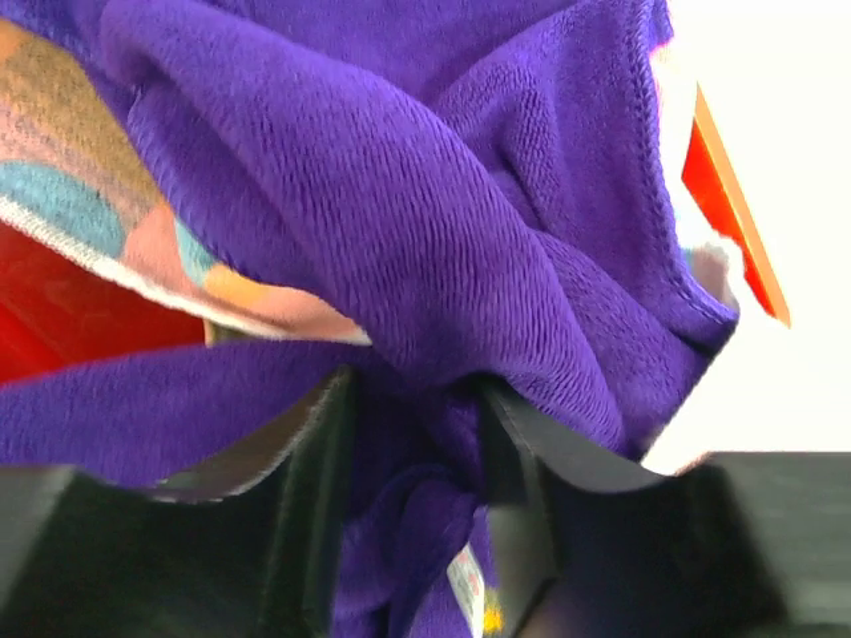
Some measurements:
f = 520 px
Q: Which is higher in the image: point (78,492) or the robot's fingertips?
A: The robot's fingertips are higher in the image.
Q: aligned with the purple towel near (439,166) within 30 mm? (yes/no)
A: No
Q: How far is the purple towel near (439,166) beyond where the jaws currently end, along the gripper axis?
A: About 0.018 m along the axis.
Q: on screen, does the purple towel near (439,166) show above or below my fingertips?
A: In the picture, the purple towel near (439,166) is above the fingertips.
